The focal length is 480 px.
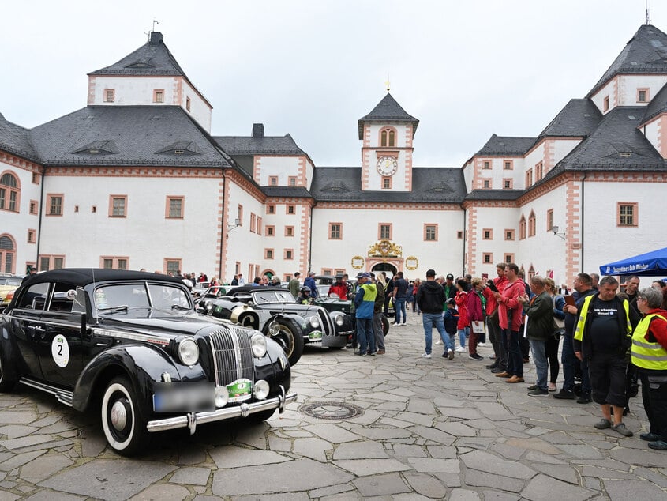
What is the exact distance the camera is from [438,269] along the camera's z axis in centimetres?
4024

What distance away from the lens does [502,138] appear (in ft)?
139

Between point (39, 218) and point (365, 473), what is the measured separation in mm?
31727

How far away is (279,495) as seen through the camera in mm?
3736

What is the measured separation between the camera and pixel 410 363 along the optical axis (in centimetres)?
982

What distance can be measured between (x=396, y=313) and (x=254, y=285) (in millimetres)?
8192

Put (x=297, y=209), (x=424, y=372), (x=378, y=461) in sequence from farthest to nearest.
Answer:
(x=297, y=209), (x=424, y=372), (x=378, y=461)

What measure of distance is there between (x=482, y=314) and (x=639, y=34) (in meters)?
38.6

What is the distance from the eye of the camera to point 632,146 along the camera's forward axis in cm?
2915

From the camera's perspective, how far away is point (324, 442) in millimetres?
4969

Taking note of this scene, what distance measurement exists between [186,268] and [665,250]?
81.1 ft

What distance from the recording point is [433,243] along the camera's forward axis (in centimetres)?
4040

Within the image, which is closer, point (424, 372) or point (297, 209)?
point (424, 372)

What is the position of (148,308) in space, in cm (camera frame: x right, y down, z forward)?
(-222, 69, 580)

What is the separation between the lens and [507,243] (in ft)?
126

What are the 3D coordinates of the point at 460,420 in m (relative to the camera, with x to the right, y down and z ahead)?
(1.55, 2.06, 5.90)

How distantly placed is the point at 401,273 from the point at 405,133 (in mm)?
28242

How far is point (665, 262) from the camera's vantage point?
33.9 feet

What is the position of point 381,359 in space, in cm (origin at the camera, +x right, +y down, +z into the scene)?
(102, 232, 1028)

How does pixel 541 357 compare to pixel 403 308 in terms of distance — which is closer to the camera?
pixel 541 357

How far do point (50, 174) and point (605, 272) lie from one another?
30.5 m

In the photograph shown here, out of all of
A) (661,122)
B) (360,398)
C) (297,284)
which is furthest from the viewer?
(661,122)

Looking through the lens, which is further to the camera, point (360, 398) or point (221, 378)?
point (360, 398)
